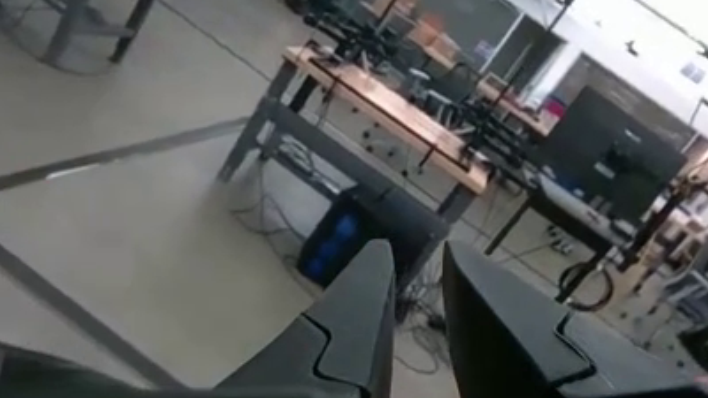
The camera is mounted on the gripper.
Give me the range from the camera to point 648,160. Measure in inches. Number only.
114.4

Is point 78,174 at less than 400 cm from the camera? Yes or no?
yes

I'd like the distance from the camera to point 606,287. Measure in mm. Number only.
3081

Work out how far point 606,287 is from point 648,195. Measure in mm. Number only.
544

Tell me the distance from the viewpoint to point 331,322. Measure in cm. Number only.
7.4

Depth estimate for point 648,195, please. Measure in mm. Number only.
2941

